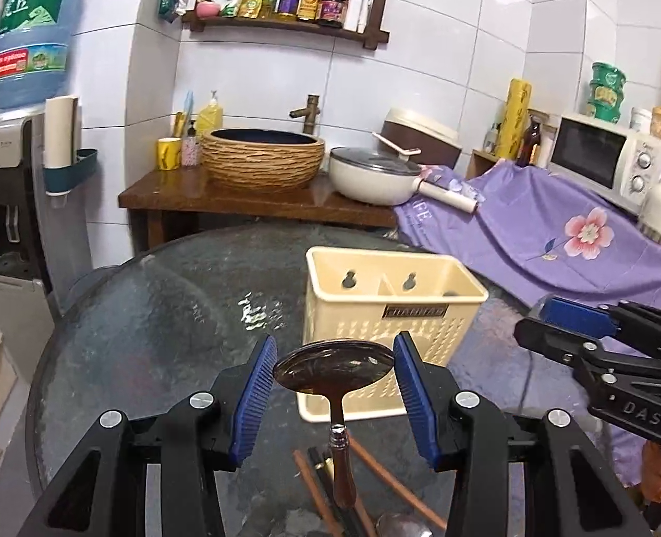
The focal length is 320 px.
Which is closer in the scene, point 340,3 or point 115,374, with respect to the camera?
point 115,374

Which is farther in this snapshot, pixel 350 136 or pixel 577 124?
pixel 350 136

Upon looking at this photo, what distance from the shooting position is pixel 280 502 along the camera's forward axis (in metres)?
0.209

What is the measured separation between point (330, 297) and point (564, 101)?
1332 mm

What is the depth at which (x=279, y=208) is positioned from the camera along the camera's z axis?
815 mm

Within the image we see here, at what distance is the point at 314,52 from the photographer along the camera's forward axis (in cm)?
100.1

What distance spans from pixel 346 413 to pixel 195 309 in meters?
0.242

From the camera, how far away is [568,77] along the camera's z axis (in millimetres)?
834

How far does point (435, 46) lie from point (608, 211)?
3.018 ft

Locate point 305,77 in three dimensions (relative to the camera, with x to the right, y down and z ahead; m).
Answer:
(-0.096, -0.716, 1.047)

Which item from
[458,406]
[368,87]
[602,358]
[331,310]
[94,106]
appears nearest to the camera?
[458,406]

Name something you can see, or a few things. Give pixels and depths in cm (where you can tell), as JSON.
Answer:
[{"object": "purple flowered cloth", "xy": [572, 240], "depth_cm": 71.6}, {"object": "wooden-handled spoon", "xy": [334, 370], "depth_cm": 12.0}, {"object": "microwave", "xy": [608, 157]}, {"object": "cream utensil holder", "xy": [392, 318], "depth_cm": 22.7}]

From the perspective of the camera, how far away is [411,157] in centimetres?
100.6

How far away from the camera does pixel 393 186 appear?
2.769ft

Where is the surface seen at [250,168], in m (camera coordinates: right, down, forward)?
(-0.210, -0.259, 0.788)

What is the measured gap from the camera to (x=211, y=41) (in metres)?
0.915

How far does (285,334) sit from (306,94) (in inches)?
39.75

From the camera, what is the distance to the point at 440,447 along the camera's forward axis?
0.207ft
